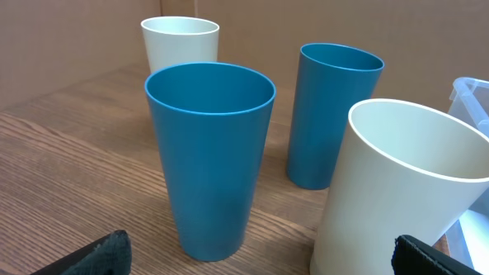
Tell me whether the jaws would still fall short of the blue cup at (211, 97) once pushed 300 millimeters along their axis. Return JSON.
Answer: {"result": false}
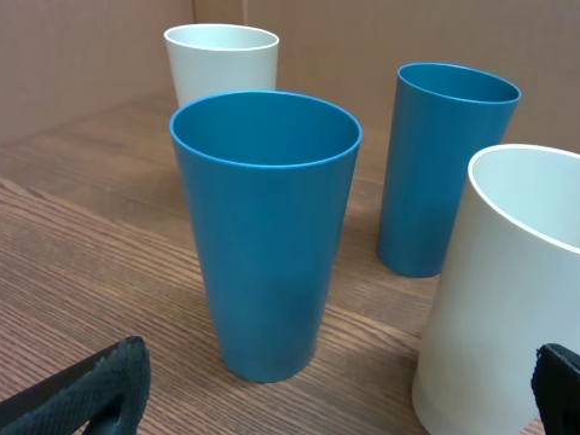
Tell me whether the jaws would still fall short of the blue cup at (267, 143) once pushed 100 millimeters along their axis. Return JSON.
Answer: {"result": true}
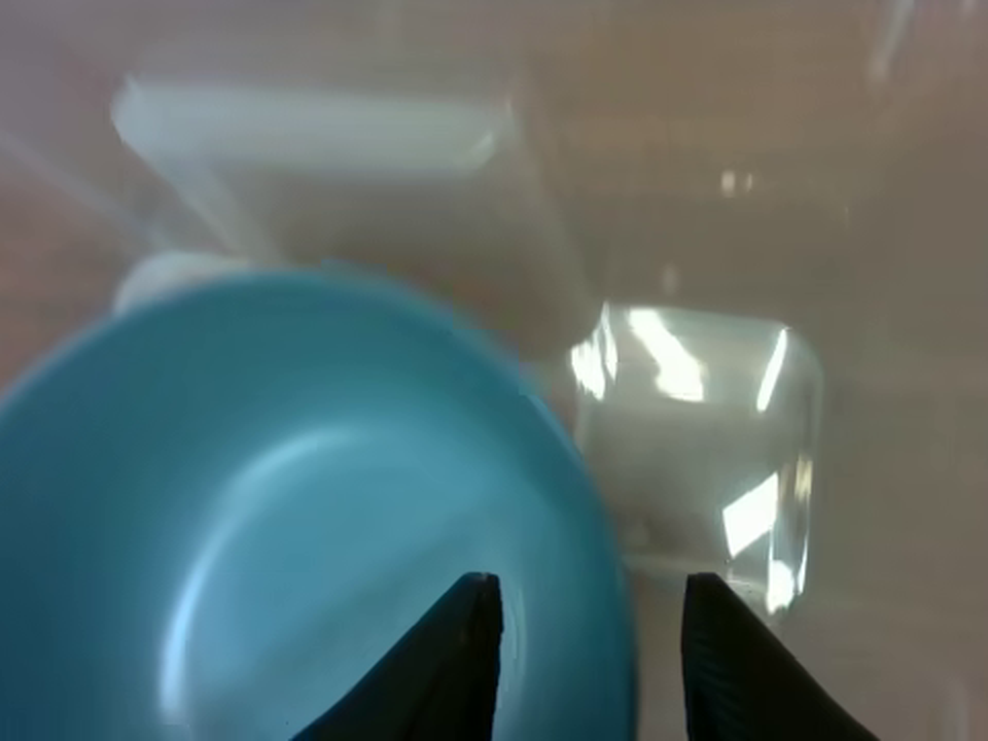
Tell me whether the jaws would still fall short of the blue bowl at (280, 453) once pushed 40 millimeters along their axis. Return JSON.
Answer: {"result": true}
